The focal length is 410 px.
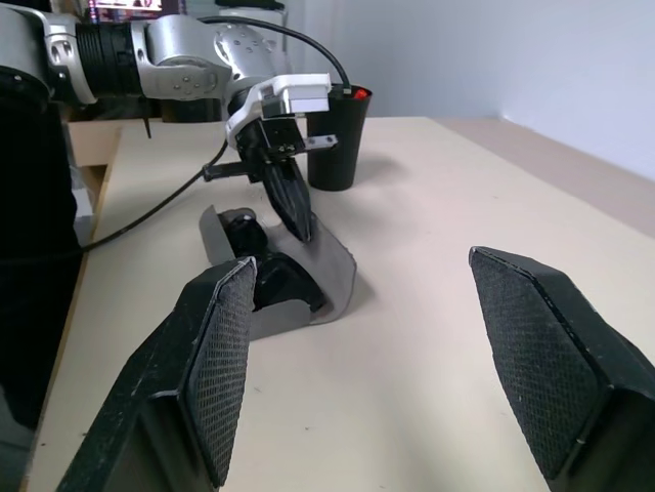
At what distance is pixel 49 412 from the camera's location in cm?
23.5

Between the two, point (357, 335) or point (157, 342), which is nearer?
point (157, 342)

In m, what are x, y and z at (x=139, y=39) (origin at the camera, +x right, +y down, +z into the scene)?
(-0.146, -0.161, 0.313)

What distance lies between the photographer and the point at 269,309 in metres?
0.28

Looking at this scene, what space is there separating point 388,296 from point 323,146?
0.14 m

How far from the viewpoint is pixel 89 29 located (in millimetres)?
305

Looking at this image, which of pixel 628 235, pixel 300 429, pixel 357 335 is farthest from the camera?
pixel 628 235

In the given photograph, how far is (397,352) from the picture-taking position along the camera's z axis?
0.29 meters

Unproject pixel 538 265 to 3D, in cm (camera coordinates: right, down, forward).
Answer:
(4.3, 0.4, 8.1)

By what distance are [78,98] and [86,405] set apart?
237 mm

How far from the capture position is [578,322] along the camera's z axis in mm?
65

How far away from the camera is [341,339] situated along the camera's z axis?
0.29 meters

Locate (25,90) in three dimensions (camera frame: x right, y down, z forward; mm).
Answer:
(-217, -111, 287)

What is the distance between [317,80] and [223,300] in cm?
25.2

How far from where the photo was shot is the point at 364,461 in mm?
219

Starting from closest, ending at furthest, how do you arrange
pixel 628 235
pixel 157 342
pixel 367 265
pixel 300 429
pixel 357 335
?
1. pixel 157 342
2. pixel 300 429
3. pixel 357 335
4. pixel 367 265
5. pixel 628 235

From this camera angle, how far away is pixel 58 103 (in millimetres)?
326

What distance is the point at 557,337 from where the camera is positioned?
0.07 metres

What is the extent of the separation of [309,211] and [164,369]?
0.913 ft

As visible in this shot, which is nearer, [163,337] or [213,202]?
[163,337]

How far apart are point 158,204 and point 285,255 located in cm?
19.9

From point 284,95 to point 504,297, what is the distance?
0.795ft

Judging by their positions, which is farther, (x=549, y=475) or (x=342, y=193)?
(x=342, y=193)
